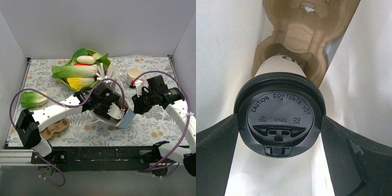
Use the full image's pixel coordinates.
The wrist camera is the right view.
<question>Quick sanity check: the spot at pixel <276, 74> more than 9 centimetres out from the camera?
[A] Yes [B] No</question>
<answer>A</answer>
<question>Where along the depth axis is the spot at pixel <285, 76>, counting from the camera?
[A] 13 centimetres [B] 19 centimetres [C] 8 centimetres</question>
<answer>A</answer>
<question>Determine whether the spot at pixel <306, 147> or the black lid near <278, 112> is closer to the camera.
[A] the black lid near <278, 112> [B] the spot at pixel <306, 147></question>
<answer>A</answer>
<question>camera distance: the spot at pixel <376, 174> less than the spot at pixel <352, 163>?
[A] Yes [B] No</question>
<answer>A</answer>
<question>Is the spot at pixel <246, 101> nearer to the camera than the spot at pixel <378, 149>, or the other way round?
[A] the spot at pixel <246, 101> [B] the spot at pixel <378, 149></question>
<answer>B</answer>
